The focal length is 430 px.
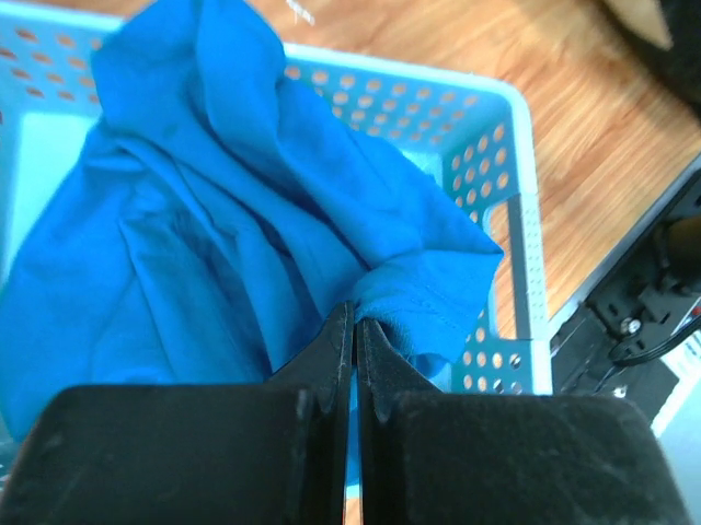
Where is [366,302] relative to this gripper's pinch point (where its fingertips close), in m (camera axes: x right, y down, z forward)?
(0.004, -0.007, -0.016)

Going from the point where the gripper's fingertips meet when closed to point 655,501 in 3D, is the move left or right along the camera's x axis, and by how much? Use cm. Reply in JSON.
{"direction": "right", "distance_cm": 2.1}

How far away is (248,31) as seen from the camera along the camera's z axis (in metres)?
0.17

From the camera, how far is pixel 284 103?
0.602ft

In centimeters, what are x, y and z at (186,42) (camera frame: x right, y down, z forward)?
(-7.1, -9.4, 17.7)

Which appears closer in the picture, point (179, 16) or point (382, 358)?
point (382, 358)

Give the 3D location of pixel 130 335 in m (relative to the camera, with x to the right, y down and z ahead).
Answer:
(-0.091, 0.028, 0.170)

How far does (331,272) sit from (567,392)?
24.5 centimetres

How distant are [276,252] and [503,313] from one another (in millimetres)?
199

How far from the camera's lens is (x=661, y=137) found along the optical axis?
0.38 metres

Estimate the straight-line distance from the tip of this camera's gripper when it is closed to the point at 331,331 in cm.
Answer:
3.3

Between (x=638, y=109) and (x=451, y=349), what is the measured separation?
362mm

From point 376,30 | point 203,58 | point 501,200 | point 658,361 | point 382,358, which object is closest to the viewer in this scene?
point 382,358

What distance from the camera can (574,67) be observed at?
14.50 inches

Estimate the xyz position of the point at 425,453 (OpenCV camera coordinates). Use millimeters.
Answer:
(5, 14, 31)

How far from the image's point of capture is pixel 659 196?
0.37 metres

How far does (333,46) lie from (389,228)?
0.673 ft

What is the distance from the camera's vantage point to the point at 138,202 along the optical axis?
0.606 ft

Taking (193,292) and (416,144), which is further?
(416,144)

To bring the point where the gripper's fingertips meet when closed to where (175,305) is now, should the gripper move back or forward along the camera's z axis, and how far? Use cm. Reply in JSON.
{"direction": "forward", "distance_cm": 2.4}

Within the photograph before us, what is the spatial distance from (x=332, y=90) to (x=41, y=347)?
0.599 ft

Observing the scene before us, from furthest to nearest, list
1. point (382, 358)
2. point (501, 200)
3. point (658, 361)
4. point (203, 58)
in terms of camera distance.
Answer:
point (658, 361) → point (501, 200) → point (203, 58) → point (382, 358)

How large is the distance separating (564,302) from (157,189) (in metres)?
0.29

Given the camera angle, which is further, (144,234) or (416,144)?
(416,144)

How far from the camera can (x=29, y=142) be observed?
24.2 centimetres

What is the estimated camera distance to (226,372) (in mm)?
170

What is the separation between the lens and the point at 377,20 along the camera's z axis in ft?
1.05
